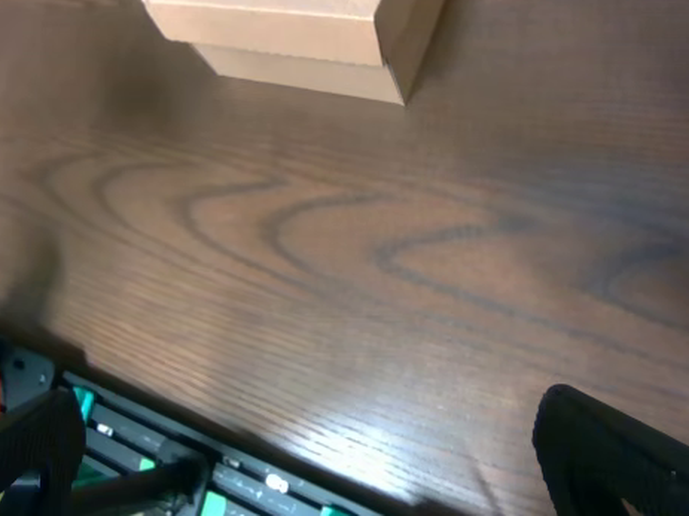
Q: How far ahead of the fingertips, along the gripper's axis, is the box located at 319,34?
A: 27.7 centimetres
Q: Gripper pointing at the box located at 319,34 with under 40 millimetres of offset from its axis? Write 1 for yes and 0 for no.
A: 0
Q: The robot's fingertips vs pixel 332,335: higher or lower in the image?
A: lower
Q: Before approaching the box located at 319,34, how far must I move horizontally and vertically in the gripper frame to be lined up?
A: right: 0.8 centimetres, up: 6.6 centimetres
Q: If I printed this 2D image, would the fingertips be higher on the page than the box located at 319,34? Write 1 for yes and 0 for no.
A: 0
